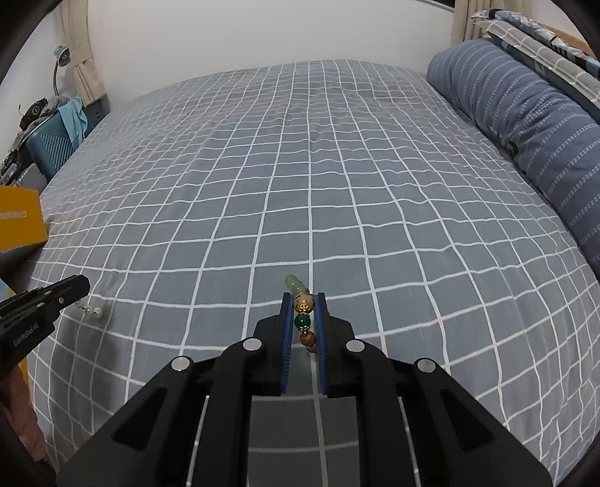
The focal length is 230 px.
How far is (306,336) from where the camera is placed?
11.4 centimetres

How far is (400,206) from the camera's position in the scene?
243 mm

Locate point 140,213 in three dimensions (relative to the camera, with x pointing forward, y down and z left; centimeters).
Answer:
(25.5, -4.2, 22.6)

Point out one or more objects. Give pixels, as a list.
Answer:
- pearls (94, 310)
- teal bin (53, 146)

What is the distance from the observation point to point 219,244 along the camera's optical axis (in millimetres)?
214

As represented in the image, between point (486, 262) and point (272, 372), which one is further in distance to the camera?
point (486, 262)

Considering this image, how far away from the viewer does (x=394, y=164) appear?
313 millimetres

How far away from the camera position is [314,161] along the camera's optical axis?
0.32 m

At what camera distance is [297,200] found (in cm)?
25.6

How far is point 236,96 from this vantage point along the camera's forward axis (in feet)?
1.85

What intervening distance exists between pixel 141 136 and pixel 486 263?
2.621ft

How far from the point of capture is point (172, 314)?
162 millimetres

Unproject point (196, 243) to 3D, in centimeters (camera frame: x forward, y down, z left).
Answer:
(21.5, 0.0, 11.1)

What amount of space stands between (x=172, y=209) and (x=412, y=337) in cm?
29.1

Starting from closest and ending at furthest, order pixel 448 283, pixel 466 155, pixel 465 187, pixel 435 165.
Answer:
1. pixel 448 283
2. pixel 465 187
3. pixel 435 165
4. pixel 466 155

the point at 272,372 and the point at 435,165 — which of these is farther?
the point at 435,165

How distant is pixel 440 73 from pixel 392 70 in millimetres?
203

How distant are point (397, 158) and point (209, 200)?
0.28m
